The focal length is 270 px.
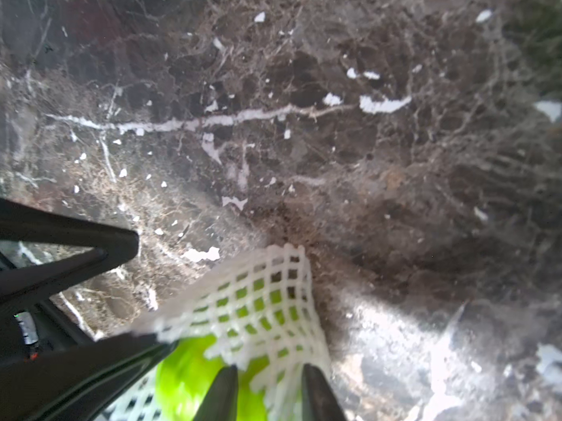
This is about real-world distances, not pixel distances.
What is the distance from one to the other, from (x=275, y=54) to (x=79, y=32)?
0.181 metres

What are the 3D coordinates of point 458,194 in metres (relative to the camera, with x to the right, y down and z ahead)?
(0.074, -0.006, 0.119)

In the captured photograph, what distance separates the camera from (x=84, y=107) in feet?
0.728

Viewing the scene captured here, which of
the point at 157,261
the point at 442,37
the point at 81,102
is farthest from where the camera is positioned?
the point at 81,102

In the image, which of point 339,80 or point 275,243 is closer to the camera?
point 339,80

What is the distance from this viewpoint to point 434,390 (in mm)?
129

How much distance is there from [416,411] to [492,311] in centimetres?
5.9

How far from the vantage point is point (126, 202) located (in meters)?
0.211

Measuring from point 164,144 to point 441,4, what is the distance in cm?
16.5

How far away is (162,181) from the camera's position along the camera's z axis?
0.193m

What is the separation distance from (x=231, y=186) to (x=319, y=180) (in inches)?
2.19

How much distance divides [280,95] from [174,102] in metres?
0.078

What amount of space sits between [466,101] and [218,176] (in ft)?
0.420

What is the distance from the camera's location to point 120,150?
0.685ft

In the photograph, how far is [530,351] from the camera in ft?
0.371

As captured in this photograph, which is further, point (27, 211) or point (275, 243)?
point (275, 243)

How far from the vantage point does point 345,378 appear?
0.482ft

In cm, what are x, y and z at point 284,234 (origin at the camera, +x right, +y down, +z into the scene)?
(0.1, 1.3, 15.5)

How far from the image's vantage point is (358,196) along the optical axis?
0.447 feet

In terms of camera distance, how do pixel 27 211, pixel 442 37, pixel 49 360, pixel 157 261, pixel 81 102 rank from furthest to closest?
pixel 81 102, pixel 157 261, pixel 442 37, pixel 27 211, pixel 49 360

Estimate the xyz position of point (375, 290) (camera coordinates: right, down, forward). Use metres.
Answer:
(0.047, 0.037, 0.136)

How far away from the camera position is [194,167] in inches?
7.04

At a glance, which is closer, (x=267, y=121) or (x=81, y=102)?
(x=267, y=121)
